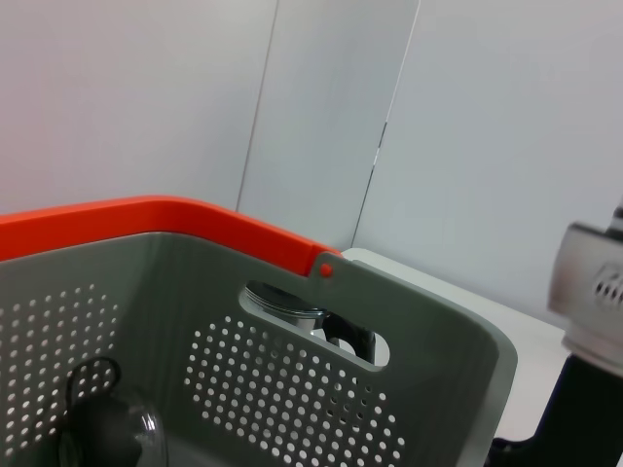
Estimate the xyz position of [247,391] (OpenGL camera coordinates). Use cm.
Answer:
(-4.1, -11.1, -42.7)

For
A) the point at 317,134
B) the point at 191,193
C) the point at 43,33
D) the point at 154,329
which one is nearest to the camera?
the point at 43,33

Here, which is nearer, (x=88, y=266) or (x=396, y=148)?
(x=88, y=266)

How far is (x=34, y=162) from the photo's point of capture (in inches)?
15.54

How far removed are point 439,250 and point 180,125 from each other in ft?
1.844

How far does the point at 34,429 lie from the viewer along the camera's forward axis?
15.01 inches

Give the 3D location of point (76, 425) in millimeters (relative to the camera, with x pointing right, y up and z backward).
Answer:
(-141, -116, -370)

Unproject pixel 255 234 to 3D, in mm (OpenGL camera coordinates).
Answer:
(-34, 2, -404)

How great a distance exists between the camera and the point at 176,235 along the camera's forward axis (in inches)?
16.28

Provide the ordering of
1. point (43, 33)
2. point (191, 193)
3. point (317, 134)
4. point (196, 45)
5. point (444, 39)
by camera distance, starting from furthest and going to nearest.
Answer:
point (444, 39), point (317, 134), point (191, 193), point (196, 45), point (43, 33)

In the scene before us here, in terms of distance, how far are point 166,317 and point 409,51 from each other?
635 mm

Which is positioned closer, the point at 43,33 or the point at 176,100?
the point at 43,33

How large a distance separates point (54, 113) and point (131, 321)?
149 mm

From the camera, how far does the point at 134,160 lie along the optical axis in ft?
1.557

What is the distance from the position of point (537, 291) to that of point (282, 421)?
1.981 feet

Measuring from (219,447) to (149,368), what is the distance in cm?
7.9

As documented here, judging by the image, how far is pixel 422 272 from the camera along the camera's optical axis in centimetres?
95.7

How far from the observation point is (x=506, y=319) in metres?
0.858

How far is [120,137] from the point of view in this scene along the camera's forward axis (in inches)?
17.82

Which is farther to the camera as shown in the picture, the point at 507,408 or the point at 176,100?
the point at 507,408

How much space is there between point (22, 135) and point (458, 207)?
2.251 ft

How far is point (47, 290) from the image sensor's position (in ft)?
1.153

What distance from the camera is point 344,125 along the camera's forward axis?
808mm
